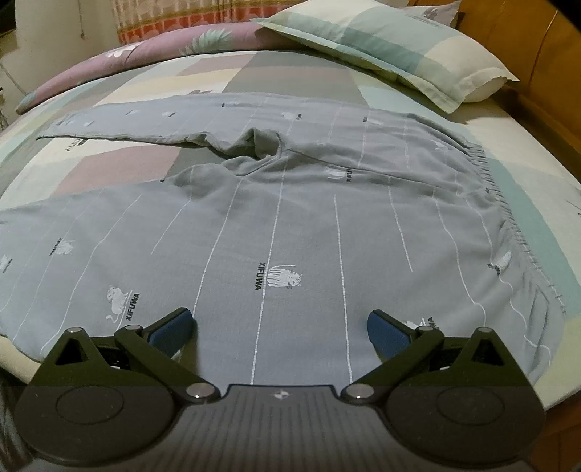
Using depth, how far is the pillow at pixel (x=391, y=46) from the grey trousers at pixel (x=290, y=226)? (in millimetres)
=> Approx. 508 mm
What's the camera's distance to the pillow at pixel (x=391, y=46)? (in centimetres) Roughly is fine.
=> Approx. 41 cm
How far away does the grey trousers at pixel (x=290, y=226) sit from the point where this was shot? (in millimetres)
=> Approx. 189 mm
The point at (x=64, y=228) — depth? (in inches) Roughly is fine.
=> Approx. 8 in
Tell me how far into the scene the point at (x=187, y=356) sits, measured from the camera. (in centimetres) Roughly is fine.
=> Approx. 13 cm
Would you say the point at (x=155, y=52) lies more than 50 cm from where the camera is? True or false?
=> True
